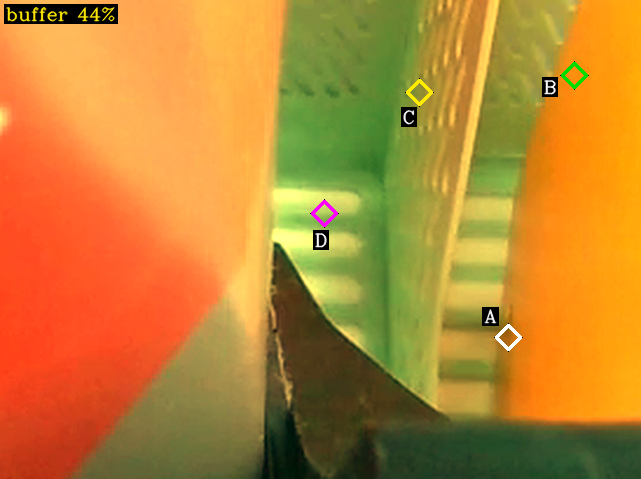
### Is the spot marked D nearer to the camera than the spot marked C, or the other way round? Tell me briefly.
The spot marked C, by the look of it.

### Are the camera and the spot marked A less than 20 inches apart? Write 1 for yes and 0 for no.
1

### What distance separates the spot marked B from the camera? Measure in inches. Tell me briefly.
The depth is 13.4 inches.

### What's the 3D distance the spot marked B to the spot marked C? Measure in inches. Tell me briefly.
Somewhere around 2.3 inches.

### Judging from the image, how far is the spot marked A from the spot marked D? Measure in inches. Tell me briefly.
Looks like 3.8 inches.

